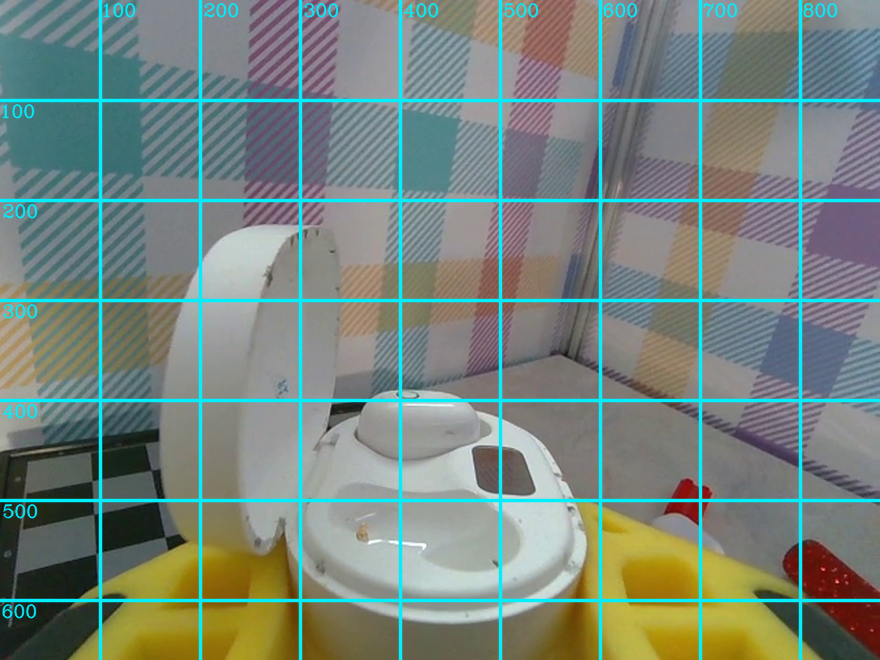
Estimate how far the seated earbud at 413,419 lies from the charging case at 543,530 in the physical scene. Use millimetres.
29 millimeters
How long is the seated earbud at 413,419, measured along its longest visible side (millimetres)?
20 millimeters
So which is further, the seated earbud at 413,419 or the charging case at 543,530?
The seated earbud
